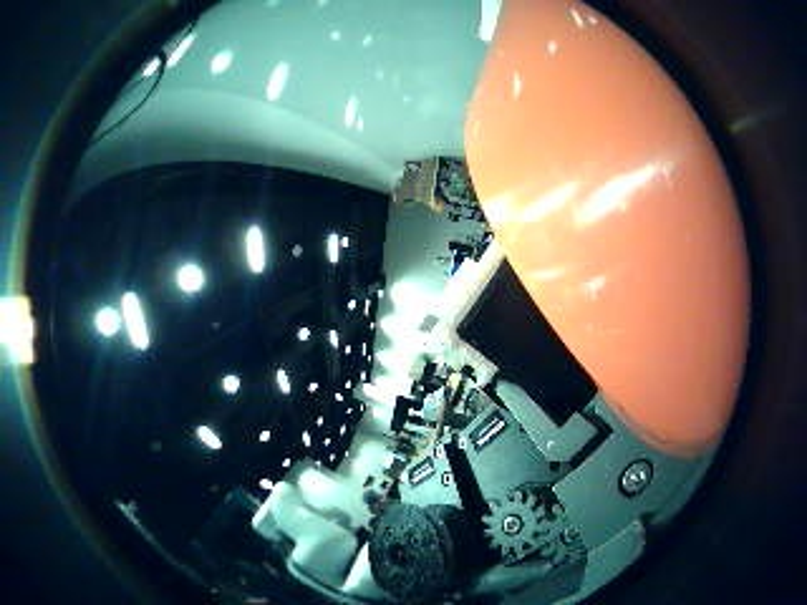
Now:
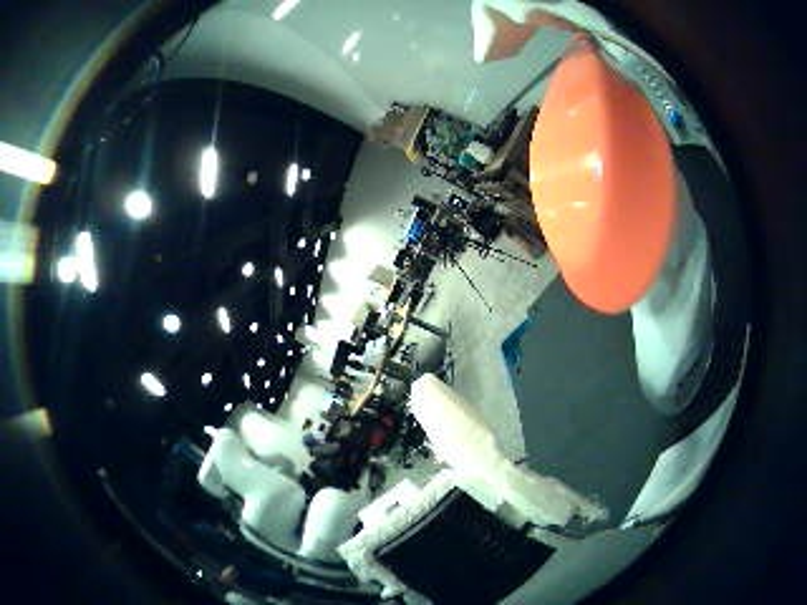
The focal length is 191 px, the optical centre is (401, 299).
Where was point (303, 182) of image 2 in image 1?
[345, 249]
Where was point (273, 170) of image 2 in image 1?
[314, 240]
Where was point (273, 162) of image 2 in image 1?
[313, 234]
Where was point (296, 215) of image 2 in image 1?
[343, 279]
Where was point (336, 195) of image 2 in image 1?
[376, 255]
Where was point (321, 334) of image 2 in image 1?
[380, 390]
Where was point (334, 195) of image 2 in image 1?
[374, 256]
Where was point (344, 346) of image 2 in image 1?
[402, 401]
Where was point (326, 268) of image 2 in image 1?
[378, 325]
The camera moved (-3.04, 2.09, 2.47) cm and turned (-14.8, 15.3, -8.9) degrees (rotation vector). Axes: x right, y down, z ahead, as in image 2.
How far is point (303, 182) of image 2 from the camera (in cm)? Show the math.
Match in image 1: (345, 249)
Lens distortion: too large to triangulate
Depth by eye ≈ 380.2 cm
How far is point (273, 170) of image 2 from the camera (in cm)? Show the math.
Match in image 1: (314, 240)
Lens distortion: too large to triangulate
Depth by eye ≈ 279.3 cm
